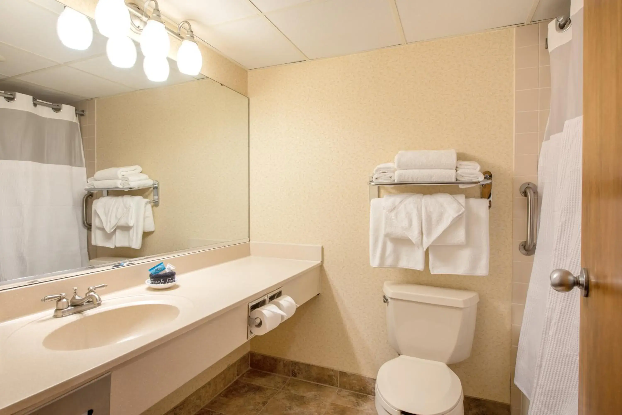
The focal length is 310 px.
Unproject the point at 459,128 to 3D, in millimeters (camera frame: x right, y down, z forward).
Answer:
(800, -424, 1656)

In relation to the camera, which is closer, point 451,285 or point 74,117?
point 74,117

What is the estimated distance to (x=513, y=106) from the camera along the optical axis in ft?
5.13

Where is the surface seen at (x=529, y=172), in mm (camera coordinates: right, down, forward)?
(1087, -172, 1531)

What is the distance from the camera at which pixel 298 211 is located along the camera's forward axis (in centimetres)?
201

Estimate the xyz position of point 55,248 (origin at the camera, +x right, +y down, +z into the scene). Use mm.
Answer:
(-943, 150, 1139)

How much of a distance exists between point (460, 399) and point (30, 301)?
1598 mm

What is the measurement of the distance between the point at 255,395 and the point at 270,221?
1073 millimetres

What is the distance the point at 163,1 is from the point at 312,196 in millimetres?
1237

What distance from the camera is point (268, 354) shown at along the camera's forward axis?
212 centimetres

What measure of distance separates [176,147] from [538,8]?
73.6 inches

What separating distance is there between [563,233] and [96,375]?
1487 mm

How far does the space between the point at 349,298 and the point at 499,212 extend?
957 mm

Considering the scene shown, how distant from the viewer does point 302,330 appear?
2.02 m

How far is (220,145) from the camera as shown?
77.2 inches

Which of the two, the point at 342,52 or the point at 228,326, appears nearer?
the point at 228,326

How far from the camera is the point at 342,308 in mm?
1915

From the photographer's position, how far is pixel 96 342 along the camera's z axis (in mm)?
1046

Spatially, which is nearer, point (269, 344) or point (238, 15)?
point (238, 15)

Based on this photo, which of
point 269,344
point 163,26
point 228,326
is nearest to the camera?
point 228,326

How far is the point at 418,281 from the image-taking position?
5.69ft

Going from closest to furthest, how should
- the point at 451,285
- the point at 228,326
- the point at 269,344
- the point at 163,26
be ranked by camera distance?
the point at 228,326, the point at 163,26, the point at 451,285, the point at 269,344

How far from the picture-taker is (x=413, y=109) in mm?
1740
